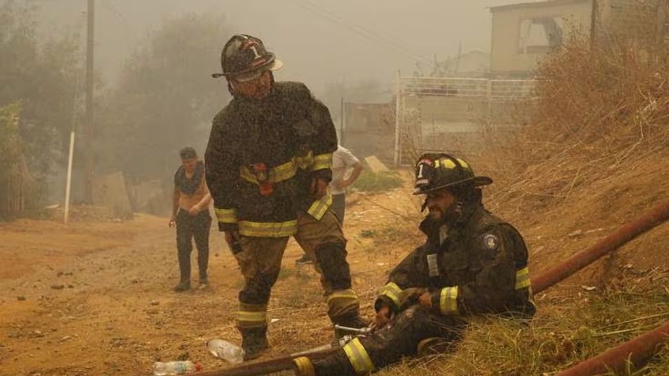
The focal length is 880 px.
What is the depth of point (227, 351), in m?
6.203
